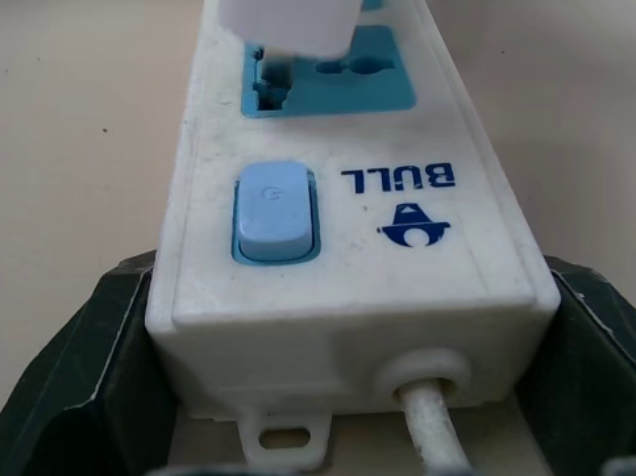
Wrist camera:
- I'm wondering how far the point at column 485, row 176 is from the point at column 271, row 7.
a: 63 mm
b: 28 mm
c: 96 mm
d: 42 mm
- d
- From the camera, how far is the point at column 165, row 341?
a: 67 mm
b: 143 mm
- a
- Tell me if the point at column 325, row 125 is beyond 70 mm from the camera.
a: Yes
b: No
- a
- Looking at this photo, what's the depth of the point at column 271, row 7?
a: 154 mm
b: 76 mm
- b
